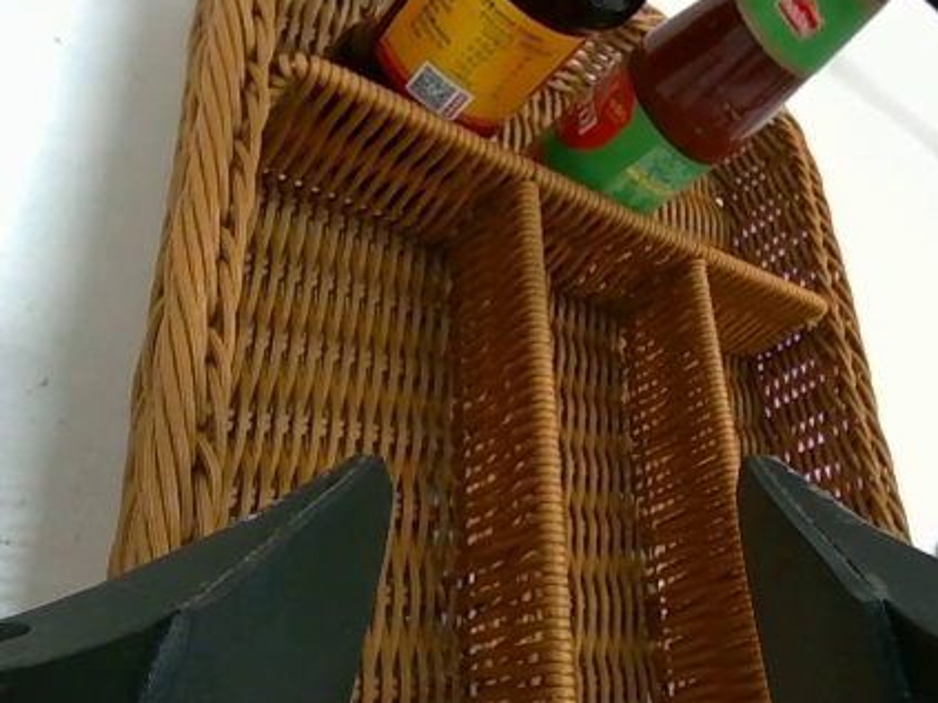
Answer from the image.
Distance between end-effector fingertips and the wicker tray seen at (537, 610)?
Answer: 99 millimeters
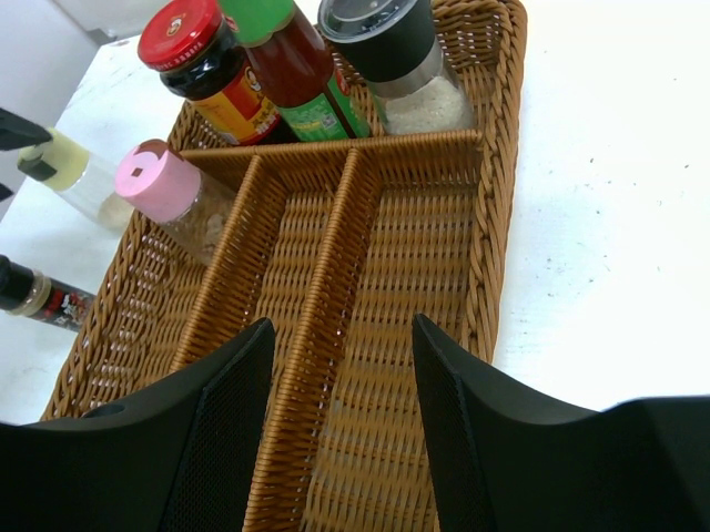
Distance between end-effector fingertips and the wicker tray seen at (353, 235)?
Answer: 155 millimeters
